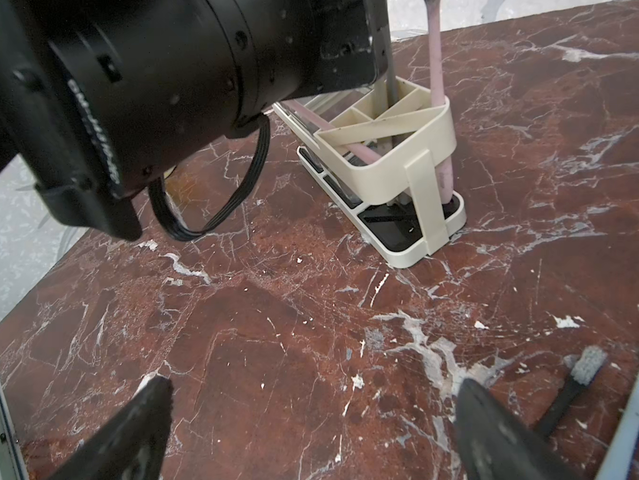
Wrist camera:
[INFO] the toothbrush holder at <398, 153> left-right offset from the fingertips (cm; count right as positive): 5.5
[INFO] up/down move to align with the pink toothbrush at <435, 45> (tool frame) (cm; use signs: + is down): -8.4
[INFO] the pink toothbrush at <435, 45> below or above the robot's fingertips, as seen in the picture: above
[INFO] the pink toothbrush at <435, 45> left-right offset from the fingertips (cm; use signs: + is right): 7.1
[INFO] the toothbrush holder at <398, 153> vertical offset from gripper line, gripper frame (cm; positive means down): -2.5
